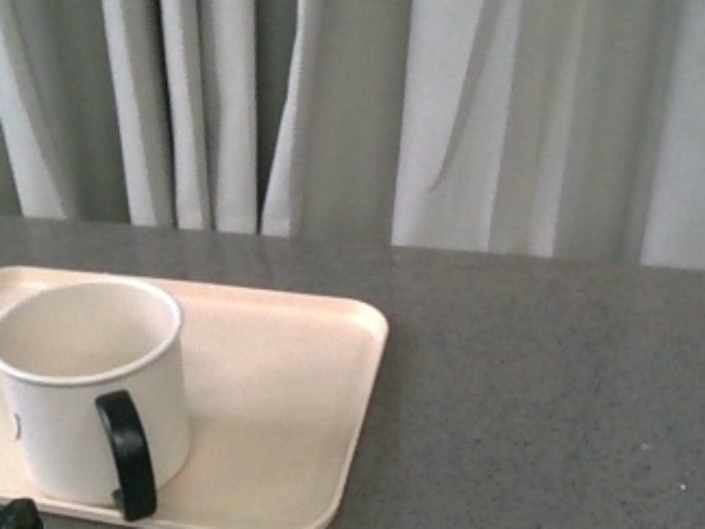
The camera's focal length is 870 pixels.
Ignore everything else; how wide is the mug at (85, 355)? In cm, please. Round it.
8
